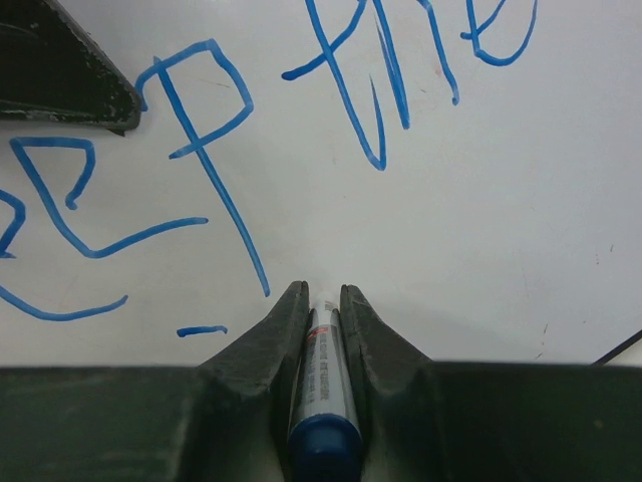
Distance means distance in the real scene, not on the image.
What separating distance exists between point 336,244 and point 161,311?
0.254 feet

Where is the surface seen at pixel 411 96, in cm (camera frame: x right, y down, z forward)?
(3.7, -5.9, 17.7)

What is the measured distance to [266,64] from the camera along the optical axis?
0.159 metres

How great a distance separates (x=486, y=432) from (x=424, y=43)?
0.560 ft

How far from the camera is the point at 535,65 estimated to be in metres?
0.186

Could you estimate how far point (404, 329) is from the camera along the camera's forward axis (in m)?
0.213

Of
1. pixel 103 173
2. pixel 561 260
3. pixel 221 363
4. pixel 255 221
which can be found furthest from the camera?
pixel 561 260

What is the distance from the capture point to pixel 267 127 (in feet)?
0.544

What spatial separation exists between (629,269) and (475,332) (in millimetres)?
100

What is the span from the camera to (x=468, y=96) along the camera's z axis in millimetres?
183

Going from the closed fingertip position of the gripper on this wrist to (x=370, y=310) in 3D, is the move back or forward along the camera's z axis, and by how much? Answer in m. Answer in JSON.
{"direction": "back", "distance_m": 0.033}

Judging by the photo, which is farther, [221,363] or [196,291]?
[196,291]

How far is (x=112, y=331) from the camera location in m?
0.176

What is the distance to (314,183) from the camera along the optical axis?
17.8cm

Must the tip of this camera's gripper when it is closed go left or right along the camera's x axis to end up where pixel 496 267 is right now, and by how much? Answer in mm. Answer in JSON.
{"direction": "right", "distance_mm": 86}

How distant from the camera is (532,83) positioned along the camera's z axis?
7.43 inches

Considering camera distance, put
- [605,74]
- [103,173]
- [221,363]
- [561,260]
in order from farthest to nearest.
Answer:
[561,260] → [605,74] → [103,173] → [221,363]

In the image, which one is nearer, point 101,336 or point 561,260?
point 101,336

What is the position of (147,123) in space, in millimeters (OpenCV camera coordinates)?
(-61, -42, 155)

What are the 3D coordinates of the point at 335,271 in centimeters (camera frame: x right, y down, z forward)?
(0.7, 1.3, 19.3)

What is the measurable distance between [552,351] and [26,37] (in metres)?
0.274

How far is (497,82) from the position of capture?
0.604 ft

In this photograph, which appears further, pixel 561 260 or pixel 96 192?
pixel 561 260

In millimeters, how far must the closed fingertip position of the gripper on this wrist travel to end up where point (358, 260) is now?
48

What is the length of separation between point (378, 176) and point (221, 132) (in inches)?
2.61

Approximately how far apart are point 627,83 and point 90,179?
238 mm

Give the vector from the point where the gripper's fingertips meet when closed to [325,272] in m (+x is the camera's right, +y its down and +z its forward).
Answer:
(0.001, -0.004, 0.042)
